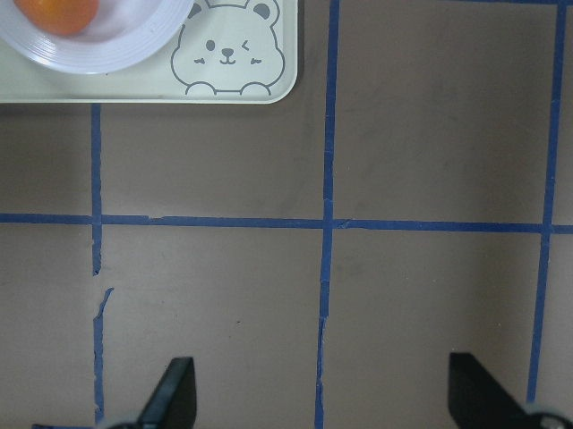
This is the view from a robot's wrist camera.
1. Distance of the surface at x=58, y=94 from the lens? Tell me briefly.
The camera is 423 millimetres from the surface at x=58, y=94.
2. Which one is closer up, the surface at x=250, y=63 or the surface at x=152, y=399? Tell me briefly.
The surface at x=152, y=399 is closer.
3. I'm wondering how far the surface at x=487, y=65 is from the surface at x=500, y=246. Tell me briefly.
The distance is about 191 millimetres.
4. What's the camera depth reading for the surface at x=500, y=246? Tell me briefly.
About 449 millimetres from the camera.
